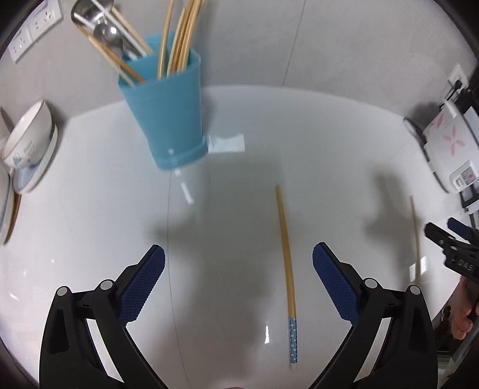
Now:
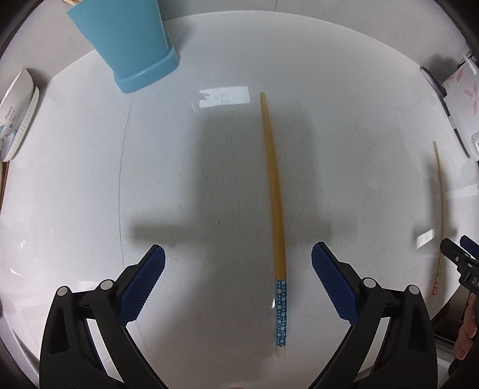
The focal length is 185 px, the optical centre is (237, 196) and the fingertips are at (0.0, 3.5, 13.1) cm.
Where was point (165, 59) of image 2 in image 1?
[199, 146]
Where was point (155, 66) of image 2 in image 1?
[191, 151]
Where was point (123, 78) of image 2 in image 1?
[162, 158]
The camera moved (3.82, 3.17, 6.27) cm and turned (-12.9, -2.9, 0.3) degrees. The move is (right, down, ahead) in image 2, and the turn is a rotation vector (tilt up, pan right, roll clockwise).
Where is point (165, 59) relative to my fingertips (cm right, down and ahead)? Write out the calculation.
Same point in image 1: (199, 146)
Lens distortion: too large to triangulate
Depth ~ 14.3 cm
Right of the camera ~ -7.6 cm
Down from the camera ~ -14.4 cm
From the fingertips = (right, down, depth) - fingertips = (-7.6, -14.4, 14.3) - (0.0, 3.5, 13.1) = (-7.6, -17.9, 1.2) cm
Between the fingers? no
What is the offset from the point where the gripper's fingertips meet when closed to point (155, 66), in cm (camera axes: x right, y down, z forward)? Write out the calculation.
Same point in image 1: (191, 151)
Lens distortion: too large to triangulate
Depth ~ 14.3 cm
Right of the camera ~ -8.6 cm
Down from the camera ~ -13.6 cm
From the fingertips = (right, down, depth) - fingertips = (-8.6, -13.6, 14.3) - (0.0, 3.5, 13.1) = (-8.6, -17.1, 1.2) cm
Between the fingers? no
